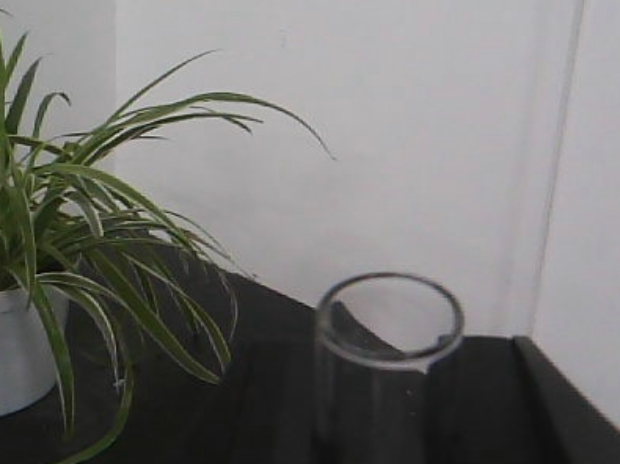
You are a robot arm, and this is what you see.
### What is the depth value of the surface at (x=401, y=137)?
That's 0.859 m.

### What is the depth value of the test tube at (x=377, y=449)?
That's 0.096 m.

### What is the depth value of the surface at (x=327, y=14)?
That's 0.900 m.

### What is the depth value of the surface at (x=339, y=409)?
That's 0.099 m.

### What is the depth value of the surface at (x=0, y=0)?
That's 1.066 m.

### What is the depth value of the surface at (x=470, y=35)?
That's 0.773 m.

